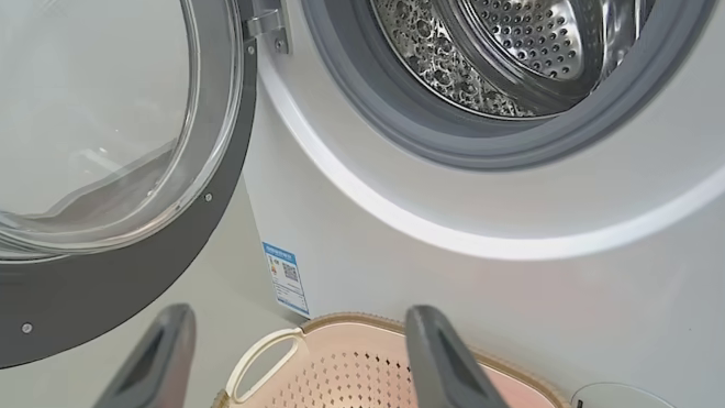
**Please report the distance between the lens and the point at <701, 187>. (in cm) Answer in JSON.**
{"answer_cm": 39.0}

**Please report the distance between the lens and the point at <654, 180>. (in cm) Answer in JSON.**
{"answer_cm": 41.2}

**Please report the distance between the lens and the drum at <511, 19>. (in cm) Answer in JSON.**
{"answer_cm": 77.9}

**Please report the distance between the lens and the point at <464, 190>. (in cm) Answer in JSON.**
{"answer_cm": 51.2}

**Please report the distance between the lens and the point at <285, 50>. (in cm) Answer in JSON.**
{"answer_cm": 57.2}

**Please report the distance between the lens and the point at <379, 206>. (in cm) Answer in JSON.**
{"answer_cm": 57.0}

